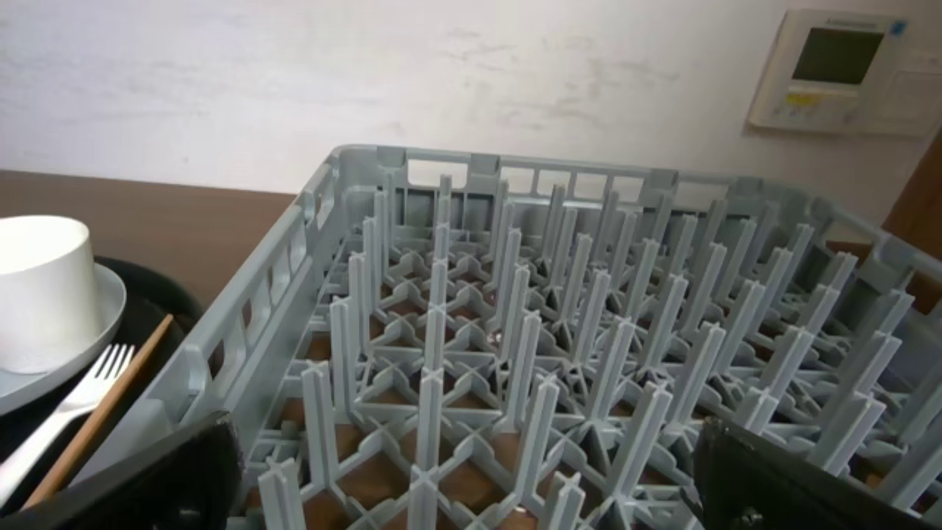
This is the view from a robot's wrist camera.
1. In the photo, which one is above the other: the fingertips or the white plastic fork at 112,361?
the white plastic fork at 112,361
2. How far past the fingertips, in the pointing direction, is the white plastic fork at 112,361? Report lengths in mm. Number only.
188
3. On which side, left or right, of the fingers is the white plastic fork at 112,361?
left
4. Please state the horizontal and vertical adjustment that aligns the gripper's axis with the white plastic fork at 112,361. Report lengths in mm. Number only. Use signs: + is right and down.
[-239, 120]
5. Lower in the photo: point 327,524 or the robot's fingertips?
point 327,524
